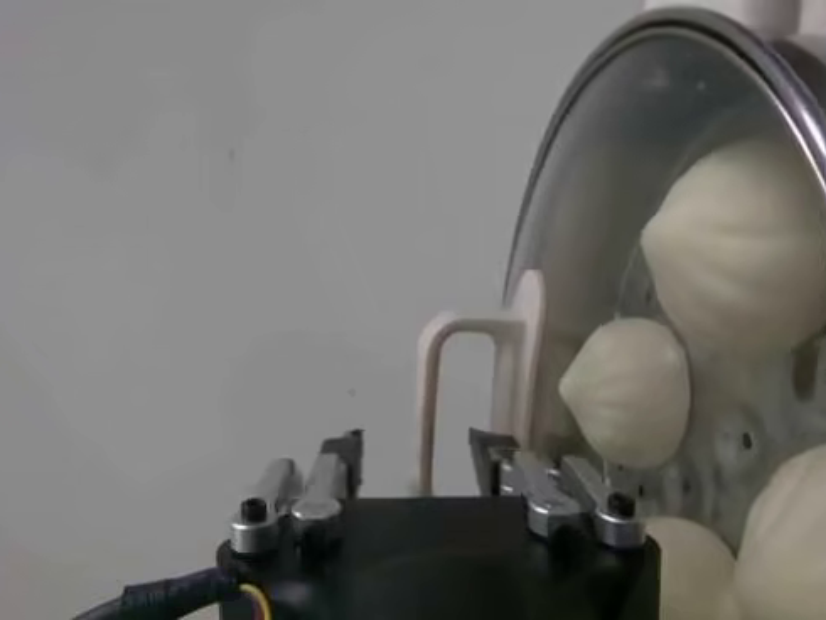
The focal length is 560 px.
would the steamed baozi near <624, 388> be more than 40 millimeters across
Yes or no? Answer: yes
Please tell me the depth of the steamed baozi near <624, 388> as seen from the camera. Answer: 11.0 inches
